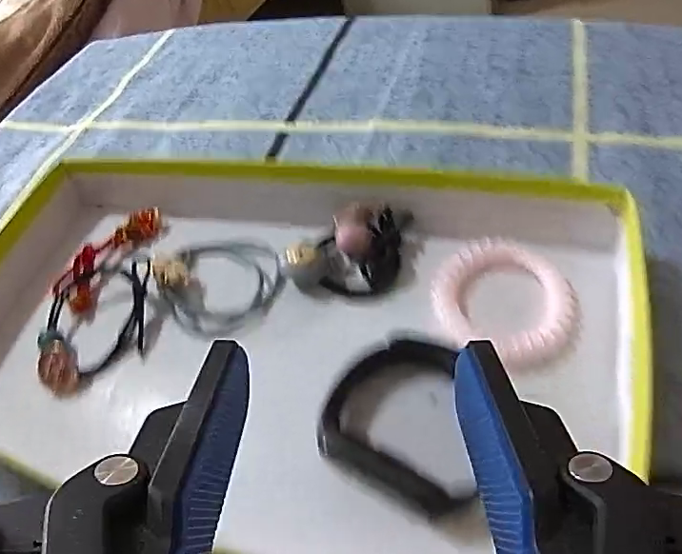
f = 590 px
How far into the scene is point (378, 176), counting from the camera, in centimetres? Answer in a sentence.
Measured from the camera, point (378, 176) is 22.9 cm away.
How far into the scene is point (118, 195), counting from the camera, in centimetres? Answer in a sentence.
Measured from the camera, point (118, 195) is 28.5 cm away.
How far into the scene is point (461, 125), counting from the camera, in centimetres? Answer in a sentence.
Measured from the camera, point (461, 125) is 28.3 cm away.
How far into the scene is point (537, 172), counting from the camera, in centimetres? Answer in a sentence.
Measured from the camera, point (537, 172) is 25.2 cm away.
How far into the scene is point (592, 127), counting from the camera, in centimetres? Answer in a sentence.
Measured from the camera, point (592, 127) is 26.4 cm away.
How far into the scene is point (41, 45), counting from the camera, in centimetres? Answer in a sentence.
Measured from the camera, point (41, 45) is 65.0 cm away.
